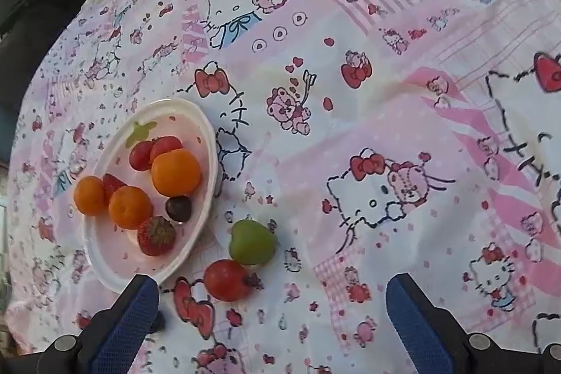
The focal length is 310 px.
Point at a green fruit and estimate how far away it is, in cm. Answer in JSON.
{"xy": [252, 242], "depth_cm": 20.6}
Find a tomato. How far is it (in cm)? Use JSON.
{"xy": [226, 280], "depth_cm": 20.5}
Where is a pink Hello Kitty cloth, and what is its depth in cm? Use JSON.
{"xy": [437, 109], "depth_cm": 17.4}
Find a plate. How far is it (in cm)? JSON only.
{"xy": [107, 261], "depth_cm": 29.3}
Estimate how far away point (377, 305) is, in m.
0.158
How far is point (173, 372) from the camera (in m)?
0.216
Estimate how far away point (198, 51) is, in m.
0.309
